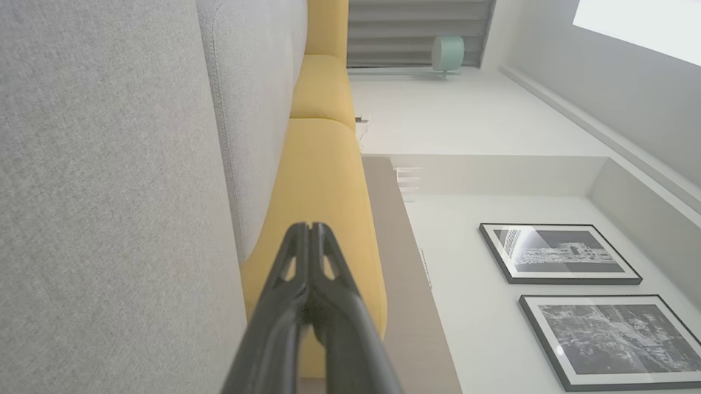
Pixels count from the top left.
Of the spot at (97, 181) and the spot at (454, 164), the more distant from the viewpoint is the spot at (454, 164).
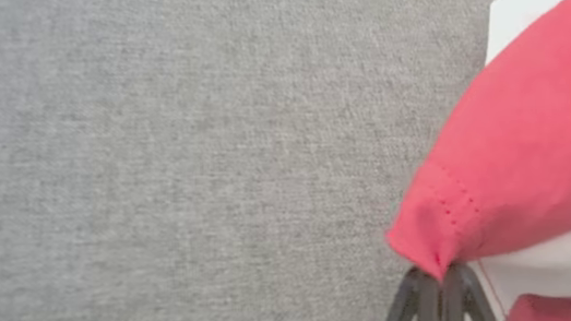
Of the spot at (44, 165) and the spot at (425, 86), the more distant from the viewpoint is the spot at (425, 86).
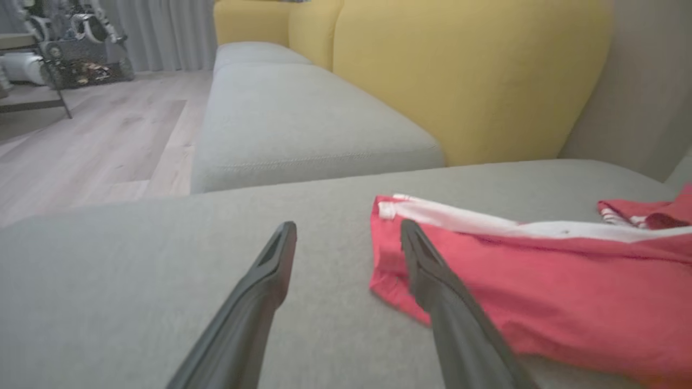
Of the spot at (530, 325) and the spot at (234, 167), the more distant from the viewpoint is the spot at (234, 167).
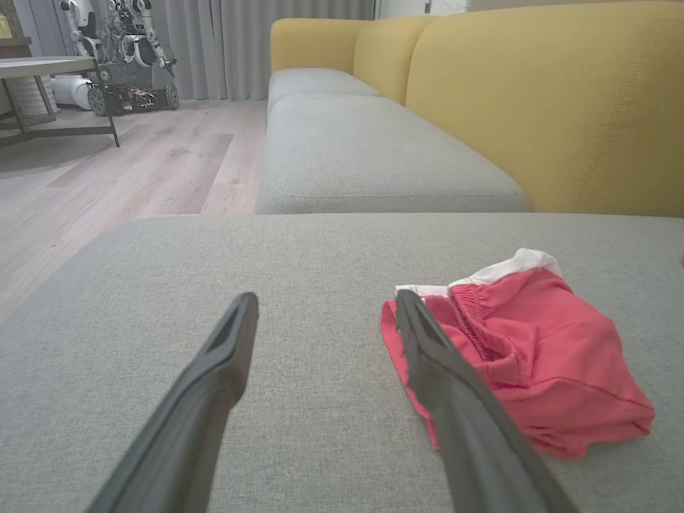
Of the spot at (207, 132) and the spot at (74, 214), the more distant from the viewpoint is the spot at (207, 132).
